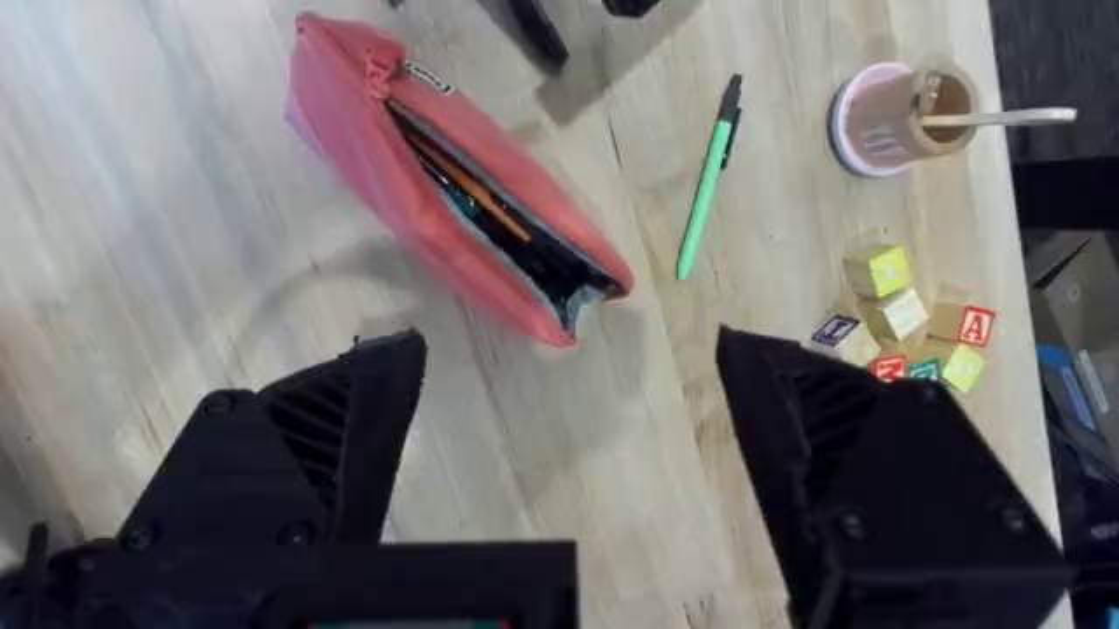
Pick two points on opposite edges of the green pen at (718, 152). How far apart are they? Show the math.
Physical size ≈ 14.5 cm
Edge pixels: (683, 278), (740, 76)
Apparent size = sqrt((740 - 683)^2 + (278 - 76)^2) = 210 px
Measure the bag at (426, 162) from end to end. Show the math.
Physical size ≈ 20.9 cm
Edge pixels: (298, 40), (579, 308)
Apparent size = sqrt((579 - 298)^2 + (308 - 40)^2) = 388 px
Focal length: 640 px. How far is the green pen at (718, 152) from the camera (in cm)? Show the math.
Distance = focal length * physical size / apparent size = 640 * 14.5 / 210 = 44.2 cm
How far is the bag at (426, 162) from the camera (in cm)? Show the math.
Distance = focal length * physical size / apparent size = 640 * 20.9 / 388 = 34.5 cm
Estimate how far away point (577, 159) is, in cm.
43.0
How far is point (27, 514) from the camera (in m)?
0.384
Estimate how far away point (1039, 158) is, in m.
1.532
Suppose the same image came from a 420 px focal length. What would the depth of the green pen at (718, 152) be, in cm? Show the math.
Distance = focal length * physical size / apparent size = 420 * 14.5 / 210 = 29.0 cm
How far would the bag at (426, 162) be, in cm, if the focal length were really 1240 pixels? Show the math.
Distance = focal length * physical size / apparent size = 1240 * 20.9 / 388 = 66.8 cm
